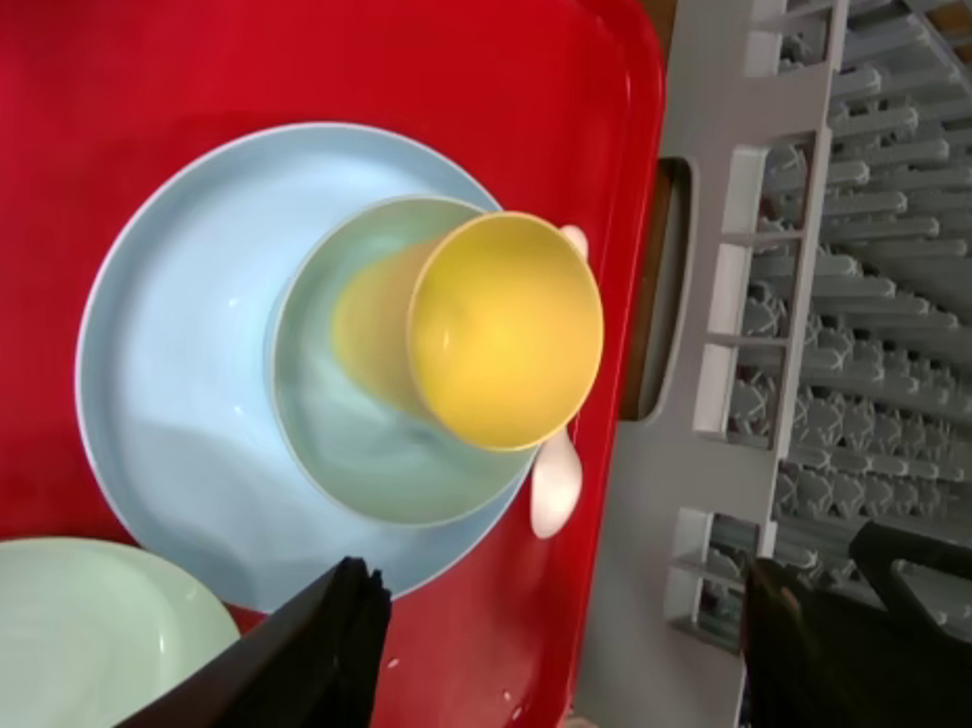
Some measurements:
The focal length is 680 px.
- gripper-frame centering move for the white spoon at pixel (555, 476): 0.4 centimetres to the left / 13.2 centimetres down
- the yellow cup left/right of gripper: Left
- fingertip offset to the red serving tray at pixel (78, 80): 15.2 centimetres to the left / 5.7 centimetres up / 15.5 centimetres forward
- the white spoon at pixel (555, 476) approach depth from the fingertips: 20.7 centimetres
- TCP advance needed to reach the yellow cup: 18.8 centimetres
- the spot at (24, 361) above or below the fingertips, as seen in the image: Above
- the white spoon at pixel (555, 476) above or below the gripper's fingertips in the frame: Above
